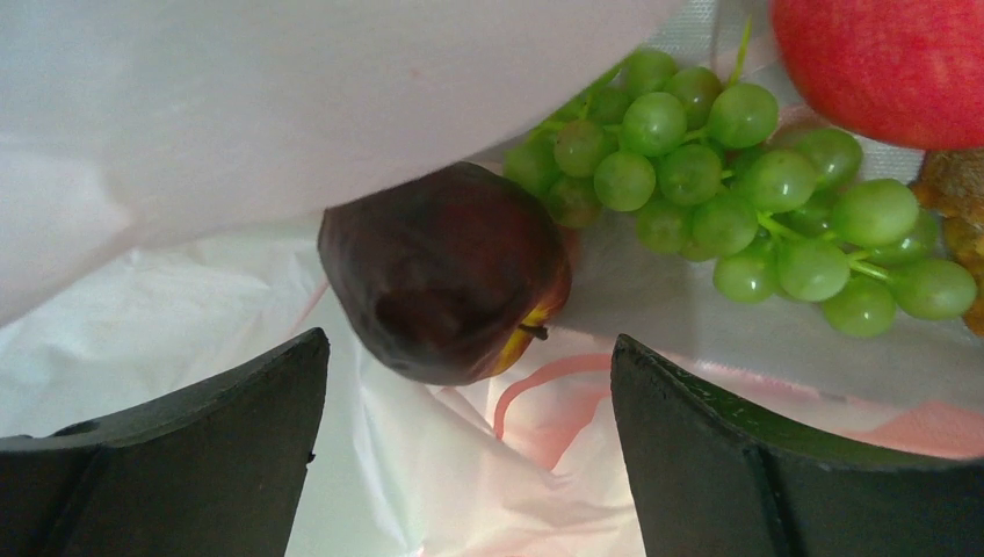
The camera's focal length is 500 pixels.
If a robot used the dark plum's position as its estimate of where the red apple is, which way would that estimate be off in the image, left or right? left
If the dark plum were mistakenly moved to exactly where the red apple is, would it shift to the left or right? right
